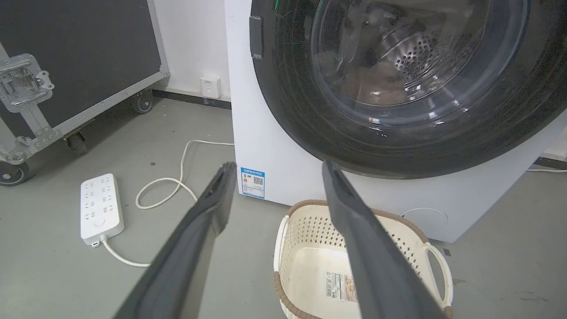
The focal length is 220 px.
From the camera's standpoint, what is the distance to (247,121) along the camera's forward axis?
0.496 meters

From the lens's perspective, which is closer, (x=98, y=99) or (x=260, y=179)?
(x=260, y=179)

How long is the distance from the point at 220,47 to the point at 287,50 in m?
0.748

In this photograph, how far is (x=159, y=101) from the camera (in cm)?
120.6

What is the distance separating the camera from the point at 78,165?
777 mm

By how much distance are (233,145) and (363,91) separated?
60.7cm

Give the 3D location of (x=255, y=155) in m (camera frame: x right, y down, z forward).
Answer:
(-0.070, 0.003, 0.553)

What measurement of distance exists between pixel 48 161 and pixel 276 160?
913mm

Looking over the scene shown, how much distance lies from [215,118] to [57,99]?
56.9 cm

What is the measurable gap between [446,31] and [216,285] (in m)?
0.674

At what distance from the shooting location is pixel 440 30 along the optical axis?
1.133 ft

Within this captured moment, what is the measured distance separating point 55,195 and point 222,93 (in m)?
0.766

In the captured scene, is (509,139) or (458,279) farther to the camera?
(458,279)

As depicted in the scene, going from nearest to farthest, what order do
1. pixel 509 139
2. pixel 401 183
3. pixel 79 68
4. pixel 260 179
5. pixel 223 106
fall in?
pixel 509 139 → pixel 401 183 → pixel 260 179 → pixel 79 68 → pixel 223 106

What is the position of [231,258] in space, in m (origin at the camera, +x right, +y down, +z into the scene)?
(-0.128, 0.260, 0.541)

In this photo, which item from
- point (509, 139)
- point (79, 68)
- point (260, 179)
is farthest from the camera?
point (79, 68)

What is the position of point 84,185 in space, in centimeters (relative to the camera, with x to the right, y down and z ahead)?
(-63.1, 9.7, 66.6)

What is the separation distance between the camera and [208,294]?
47.7 centimetres

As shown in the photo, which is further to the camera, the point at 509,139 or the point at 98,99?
the point at 98,99

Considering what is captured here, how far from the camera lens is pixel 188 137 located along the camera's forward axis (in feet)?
3.113

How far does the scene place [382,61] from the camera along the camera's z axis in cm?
40.1

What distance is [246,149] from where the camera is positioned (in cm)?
54.8

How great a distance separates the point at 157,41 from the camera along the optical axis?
3.289 ft
